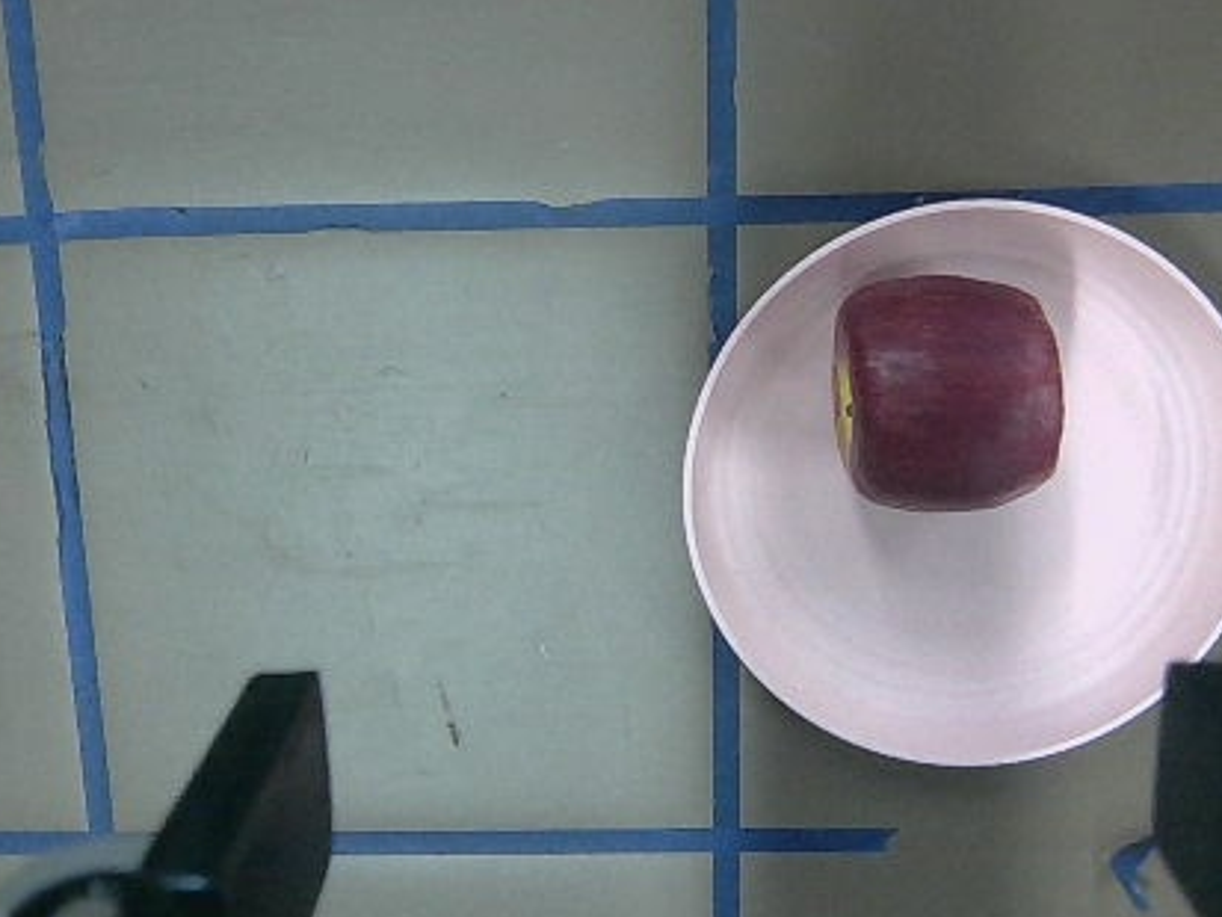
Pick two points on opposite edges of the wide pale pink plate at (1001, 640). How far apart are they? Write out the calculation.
True span ≈ 19.8 cm
Edges: (769, 688), (1182, 276)
Span in the image = sqrt((1182 - 769)^2 + (688 - 276)^2) = 583 px
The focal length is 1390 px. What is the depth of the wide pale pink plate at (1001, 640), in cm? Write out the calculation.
Distance from the camera = focal length * true span / span in the image = 1390 * 19.8 / 583 = 47.2 cm
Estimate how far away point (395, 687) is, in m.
0.518
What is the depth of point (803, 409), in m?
0.488
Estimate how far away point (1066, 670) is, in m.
0.499
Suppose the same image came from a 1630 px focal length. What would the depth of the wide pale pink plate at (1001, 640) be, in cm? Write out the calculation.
Distance from the camera = focal length * true span / span in the image = 1630 * 19.8 / 583 = 55.4 cm
